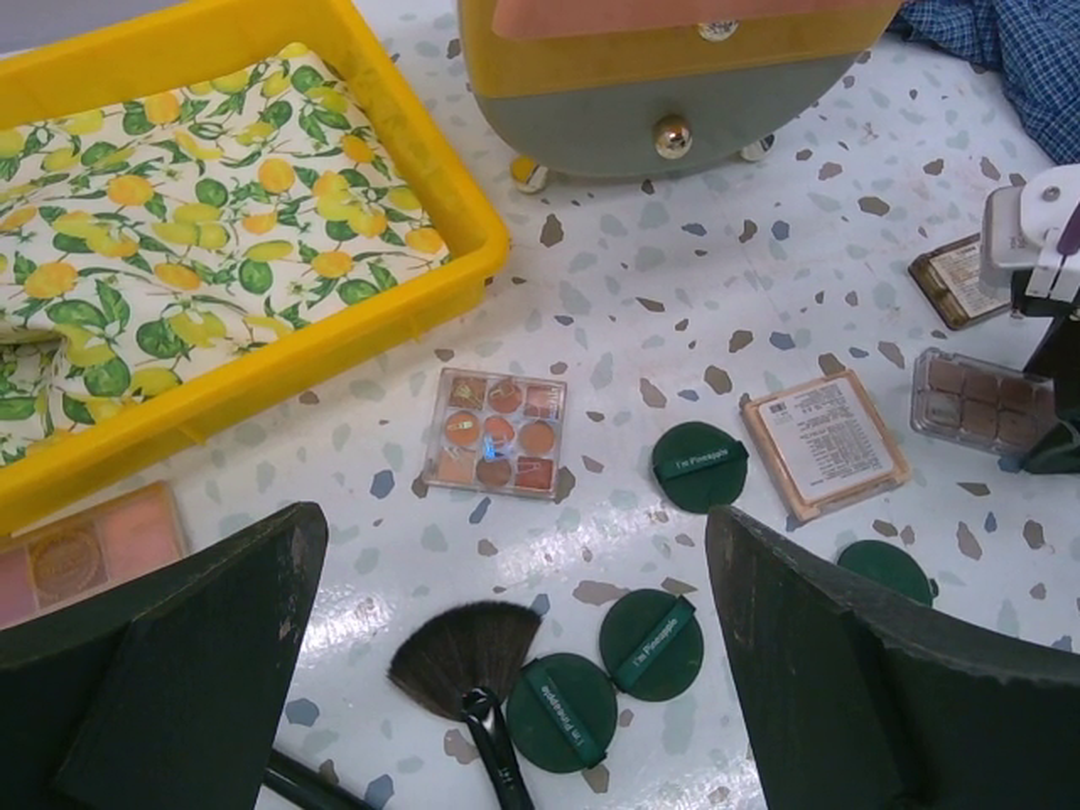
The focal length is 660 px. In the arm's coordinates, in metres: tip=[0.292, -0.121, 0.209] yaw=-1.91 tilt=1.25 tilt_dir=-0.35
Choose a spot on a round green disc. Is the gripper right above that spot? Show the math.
Round green disc: pixel (635, 616)
Where the gripper would land: (517, 613)
Error right in the picture ≈ 0.059 m
Error up in the picture ≈ -0.001 m
Picture right, in the arm's axes = (cos(yaw), sin(yaw)) = (cos(-1.91), sin(-1.91)) = (-0.333, -0.943)
Picture up, in the arm's axes = (-sin(yaw), cos(yaw)) = (0.943, -0.333)
Move = error right * picture right + error up * picture up = 0.059 * (-0.333, -0.943) + (-0.001) * (0.943, -0.333) = (-0.021, -0.055) m
Target = tip + move = (0.292, -0.121) + (-0.021, -0.055) = (0.271, -0.176) m
Length of the move = sqrt((-0.021)^2 + (-0.055)^2) = 0.059 m
Lined up (within 0.02 m)? 0.059 >= 0.02, so no
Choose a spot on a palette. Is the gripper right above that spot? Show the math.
Palette: pixel (496, 426)
Where the gripper would land: (517, 613)
Error right in the picture ≈ -0.013 m
Error up in the picture ≈ 0.097 m
Picture right, in the arm's axes = (cos(yaw), sin(yaw)) = (cos(-1.91), sin(-1.91)) = (-0.333, -0.943)
Picture up, in the arm's axes = (-sin(yaw), cos(yaw)) = (0.943, -0.333)
Move = error right * picture right + error up * picture up = -0.013 * (-0.333, -0.943) + 0.097 * (0.943, -0.333) = (0.096, -0.020) m
Target = tip + move = (0.292, -0.121) + (0.096, -0.020) = (0.388, -0.141) m
Length of the move = sqrt(0.096^2 + (-0.020)^2) = 0.098 m
Lined up (within 0.02 m)? 0.098 >= 0.02, so no
